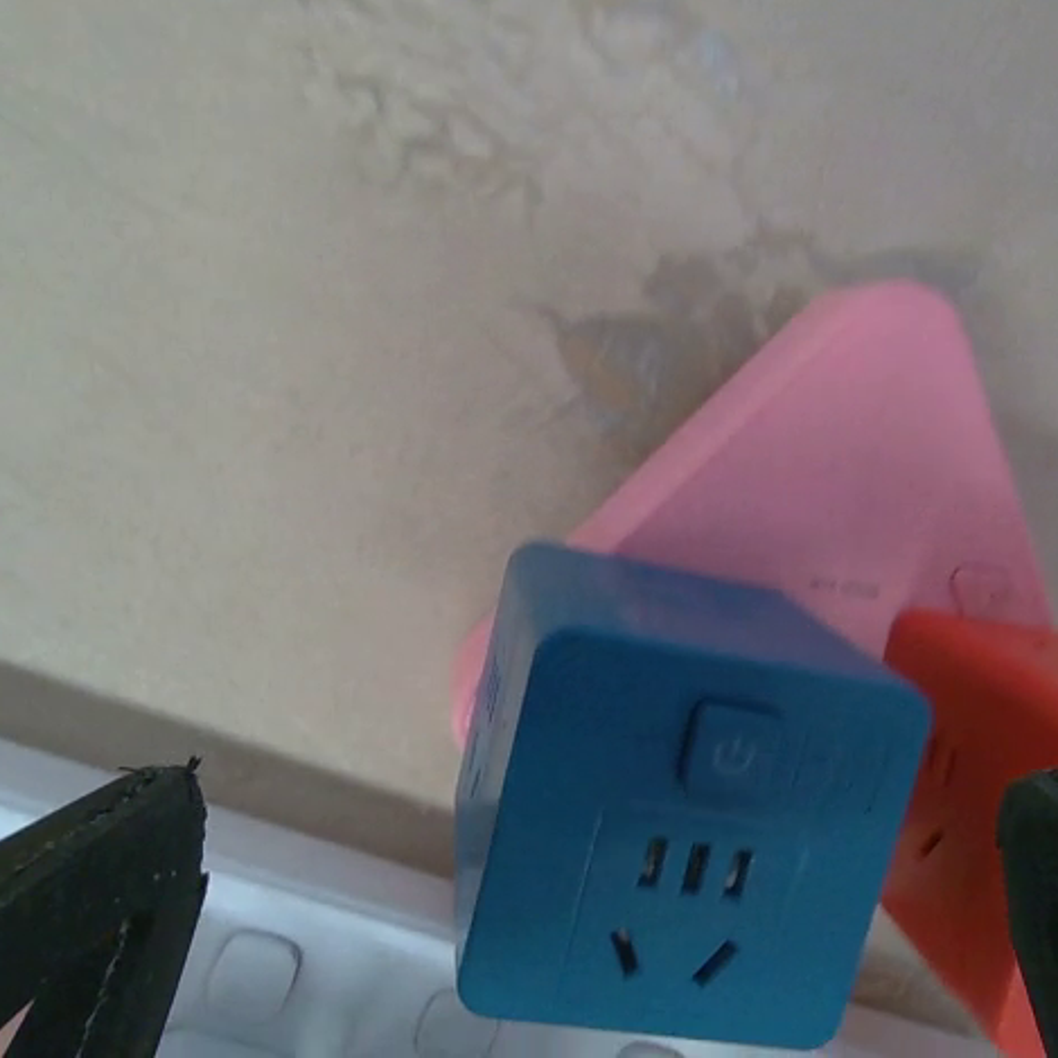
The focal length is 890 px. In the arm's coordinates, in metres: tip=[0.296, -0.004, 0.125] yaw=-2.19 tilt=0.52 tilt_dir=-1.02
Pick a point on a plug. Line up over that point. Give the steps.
Plug: at (695, 824)
Where the gripper would land: (560, 760)
Offset right in the image ≈ 0.018 m
Offset up in the image ≈ -0.010 m
Image right, in the arm's axes = (cos(yaw), sin(yaw)) = (cos(-2.19), sin(-2.19)) = (-0.580, -0.814)
Image up, in the arm's axes = (-sin(yaw), cos(yaw)) = (0.814, -0.580)
Move = offset right * image right + offset up * image up = 0.018 * (-0.580, -0.814) + (-0.010) * (0.814, -0.580) = (-0.019, -0.009) m
Target = tip + move = (0.296, -0.004) + (-0.019, -0.009) = (0.277, -0.013) m
Length of the move = sqrt((-0.019)^2 + (-0.009)^2) = 0.021 m
Lined up already (within 0.02 m)? 0.021 >= 0.02, so no
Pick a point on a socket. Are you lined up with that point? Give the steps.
Socket: at (303, 957)
Where the gripper would land: (560, 760)
Offset right in the image ≈ -0.041 m
Offset up in the image ≈ -0.053 m
Image right, in the arm's axes = (cos(yaw), sin(yaw)) = (cos(-2.19), sin(-2.19)) = (-0.580, -0.814)
Image up, in the arm's axes = (-sin(yaw), cos(yaw)) = (0.814, -0.580)
Move = offset right * image right + offset up * image up = -0.041 * (-0.580, -0.814) + (-0.053) * (0.814, -0.580) = (-0.019, 0.064) m
Target = tip + move = (0.296, -0.004) + (-0.019, 0.064) = (0.277, 0.060) m
Length of the move = sqrt((-0.019)^2 + 0.064^2) = 0.067 m
Lined up (within 0.02 m)? 0.067 >= 0.02, so no
